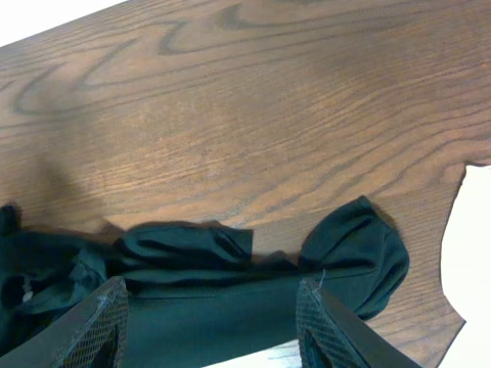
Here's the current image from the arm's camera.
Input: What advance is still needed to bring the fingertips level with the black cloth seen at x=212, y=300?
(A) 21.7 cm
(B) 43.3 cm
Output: A
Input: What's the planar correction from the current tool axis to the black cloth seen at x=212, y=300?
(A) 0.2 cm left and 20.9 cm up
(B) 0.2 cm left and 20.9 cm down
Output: B
